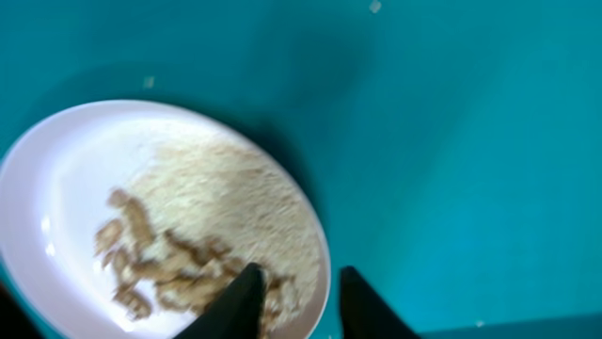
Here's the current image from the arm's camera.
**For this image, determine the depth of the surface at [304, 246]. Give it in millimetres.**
171mm from the camera.

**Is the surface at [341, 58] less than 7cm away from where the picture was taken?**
no

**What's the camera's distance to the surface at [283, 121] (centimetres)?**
Depth: 15.7cm.

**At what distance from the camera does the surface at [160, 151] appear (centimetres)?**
The surface at [160, 151] sits about 16.1cm away.

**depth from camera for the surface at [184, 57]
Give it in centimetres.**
Close to 15.0cm.

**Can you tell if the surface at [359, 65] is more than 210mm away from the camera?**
no

